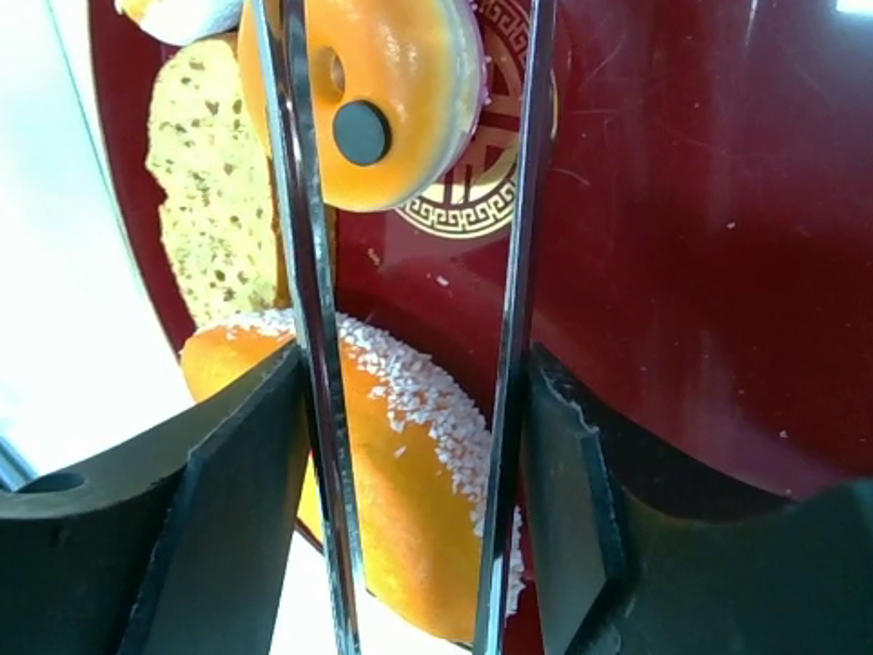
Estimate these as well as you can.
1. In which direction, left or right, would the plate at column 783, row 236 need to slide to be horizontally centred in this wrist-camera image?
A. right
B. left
B. left
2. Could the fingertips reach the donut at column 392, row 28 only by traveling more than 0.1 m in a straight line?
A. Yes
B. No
B. No
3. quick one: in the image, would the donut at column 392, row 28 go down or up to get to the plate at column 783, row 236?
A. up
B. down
B. down
